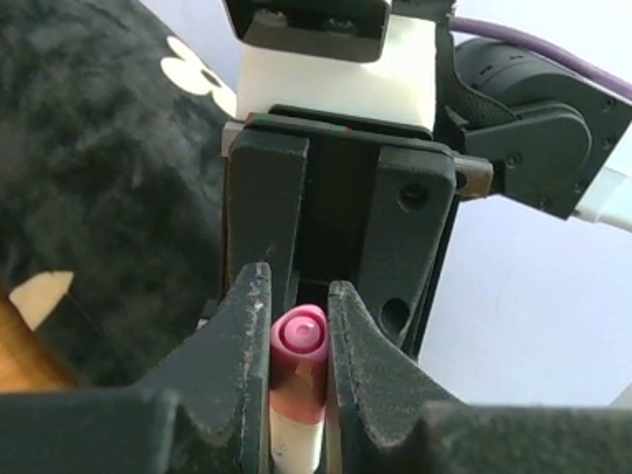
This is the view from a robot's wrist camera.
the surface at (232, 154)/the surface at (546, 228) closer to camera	The surface at (232, 154)
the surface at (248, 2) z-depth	15.8 centimetres
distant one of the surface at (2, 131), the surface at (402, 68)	The surface at (2, 131)
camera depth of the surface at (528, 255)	73.6 centimetres
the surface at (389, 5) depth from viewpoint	15.1 centimetres
